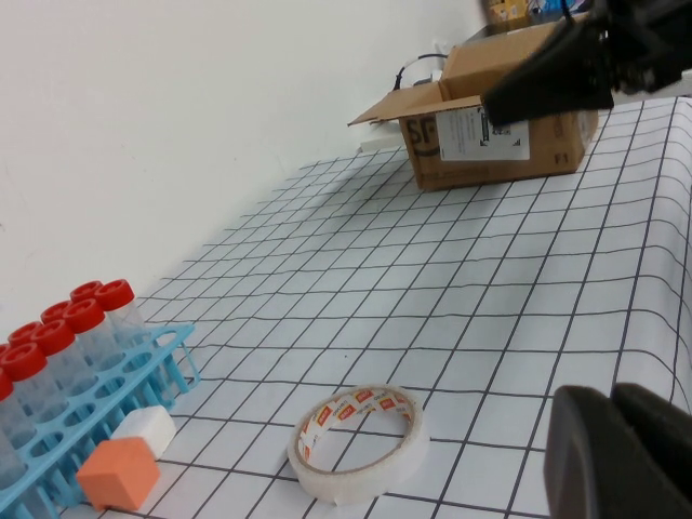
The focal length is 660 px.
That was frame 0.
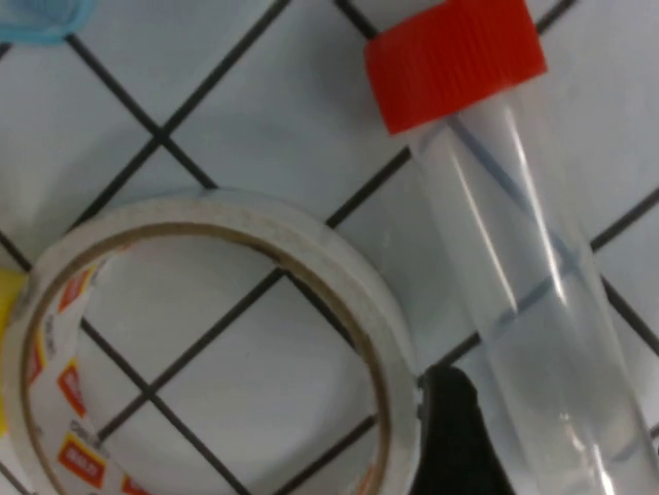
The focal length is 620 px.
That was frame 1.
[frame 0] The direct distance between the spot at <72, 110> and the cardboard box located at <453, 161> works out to 46.2 cm.
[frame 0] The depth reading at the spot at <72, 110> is 79.3 cm.
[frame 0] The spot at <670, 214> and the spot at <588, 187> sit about 11.6 cm from each other.
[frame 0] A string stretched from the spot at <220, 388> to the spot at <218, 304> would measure 19.2 cm.
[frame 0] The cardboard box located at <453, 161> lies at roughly 80.9 cm from the camera.
